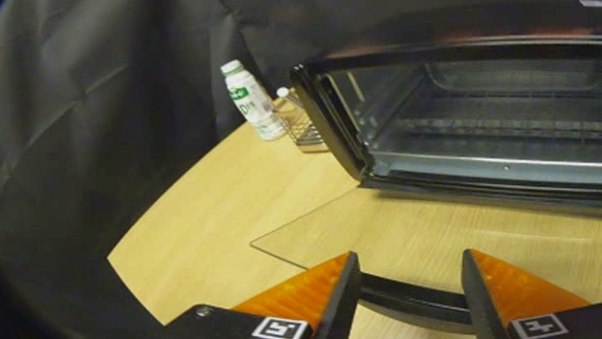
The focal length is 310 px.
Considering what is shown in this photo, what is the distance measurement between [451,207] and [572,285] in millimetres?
155

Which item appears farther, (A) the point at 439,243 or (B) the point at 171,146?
(B) the point at 171,146

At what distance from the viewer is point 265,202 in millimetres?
494

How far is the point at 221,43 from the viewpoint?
1091mm

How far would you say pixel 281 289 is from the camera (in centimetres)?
11.6

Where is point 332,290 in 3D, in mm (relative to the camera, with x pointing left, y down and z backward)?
(-9, 54, -113)

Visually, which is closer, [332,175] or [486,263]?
[486,263]

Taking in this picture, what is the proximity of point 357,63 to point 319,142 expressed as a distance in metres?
0.276

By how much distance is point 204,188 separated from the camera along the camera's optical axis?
659 millimetres

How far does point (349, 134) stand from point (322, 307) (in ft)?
0.763

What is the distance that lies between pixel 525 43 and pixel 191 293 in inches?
21.55

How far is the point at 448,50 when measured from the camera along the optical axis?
17.5cm

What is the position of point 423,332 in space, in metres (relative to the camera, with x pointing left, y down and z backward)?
(-0.091, 0.166, -0.222)

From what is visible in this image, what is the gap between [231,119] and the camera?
1175mm

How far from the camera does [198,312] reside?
8.9 cm

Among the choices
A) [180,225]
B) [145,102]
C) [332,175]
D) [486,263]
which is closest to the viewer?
[486,263]

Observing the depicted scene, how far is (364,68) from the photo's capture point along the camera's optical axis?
0.758 ft
